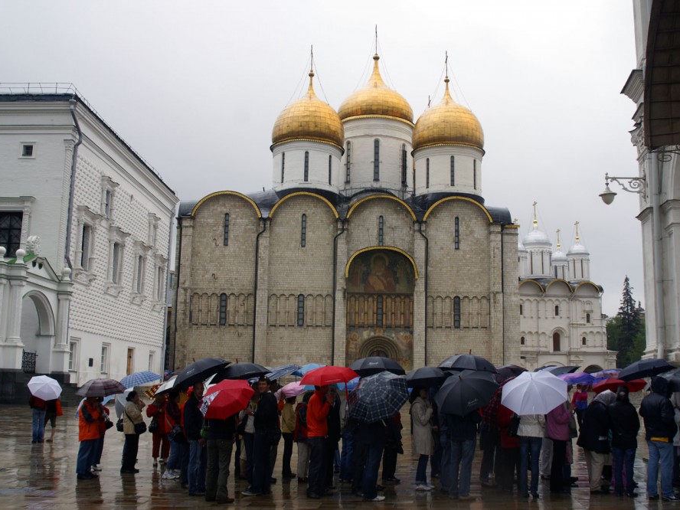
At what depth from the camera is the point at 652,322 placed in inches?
672

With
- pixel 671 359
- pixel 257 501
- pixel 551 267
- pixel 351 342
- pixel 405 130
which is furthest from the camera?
pixel 551 267

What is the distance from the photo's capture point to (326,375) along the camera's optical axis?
9.04 meters

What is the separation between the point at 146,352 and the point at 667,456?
27.1 metres

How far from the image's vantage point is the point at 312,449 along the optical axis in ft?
29.3

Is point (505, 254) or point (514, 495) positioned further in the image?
point (505, 254)

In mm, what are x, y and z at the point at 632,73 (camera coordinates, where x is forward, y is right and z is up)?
(16081, 6191, 3844)

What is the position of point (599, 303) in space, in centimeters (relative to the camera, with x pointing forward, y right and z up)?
(5457, 1864, -349)

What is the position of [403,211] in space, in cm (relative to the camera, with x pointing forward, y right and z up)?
(3527, 292, 200)

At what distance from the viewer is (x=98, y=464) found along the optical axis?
11.1 metres

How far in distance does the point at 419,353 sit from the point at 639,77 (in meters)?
19.8

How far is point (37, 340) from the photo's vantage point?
76.1 ft

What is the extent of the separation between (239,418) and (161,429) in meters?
2.41

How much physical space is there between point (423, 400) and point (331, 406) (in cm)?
112

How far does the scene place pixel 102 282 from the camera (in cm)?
2725

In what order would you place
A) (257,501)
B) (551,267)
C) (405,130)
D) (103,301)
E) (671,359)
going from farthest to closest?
(551,267), (405,130), (103,301), (671,359), (257,501)

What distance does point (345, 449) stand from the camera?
10.1 m

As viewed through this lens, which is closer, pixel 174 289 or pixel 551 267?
pixel 174 289

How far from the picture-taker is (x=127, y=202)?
29783mm

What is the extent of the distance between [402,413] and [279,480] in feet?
52.4

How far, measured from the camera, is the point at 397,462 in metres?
12.2

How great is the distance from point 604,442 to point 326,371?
3347 millimetres

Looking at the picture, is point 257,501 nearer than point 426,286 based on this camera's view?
Yes
